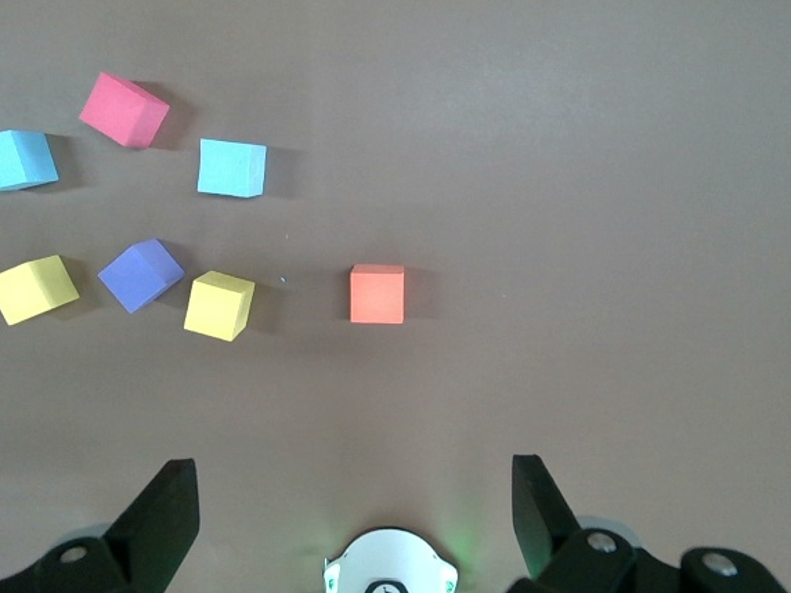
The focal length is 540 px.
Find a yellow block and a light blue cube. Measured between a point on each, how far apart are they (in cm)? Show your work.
Yellow block: pixel (25, 290), depth ≈ 63.2 cm
Light blue cube: pixel (10, 159), depth ≈ 60.6 cm
Offset in the image plane ≈ 15.1 cm
Depth offset = 63.2 - 60.6 = 2.6 cm
Distance = sqrt(offset in the image plane^2 + depth offset^2) = sqrt(15.1^2 + 2.6^2) = 15.3 cm
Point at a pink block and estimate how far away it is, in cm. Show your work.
Pixel: (125, 111)
Edges: (110, 137), (137, 86)
Size in the image = sqrt((137 - 110)^2 + (137 - 86)^2) = 58 px
Physical size ≈ 6.5 cm
Depth = focal length * physical size / size in the image = 540 * 6.5 / 58 = 60.5 cm
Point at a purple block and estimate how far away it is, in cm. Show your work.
Pixel: (143, 273)
Edges: (114, 296), (168, 252)
Size in the image = sqrt((168 - 114)^2 + (296 - 252)^2) = 70 px
Physical size ≈ 8.0 cm
Depth = focal length * physical size / size in the image = 540 * 8.0 / 70 = 61.7 cm
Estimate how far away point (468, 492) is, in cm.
73.6
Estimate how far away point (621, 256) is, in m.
0.663
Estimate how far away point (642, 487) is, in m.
0.725
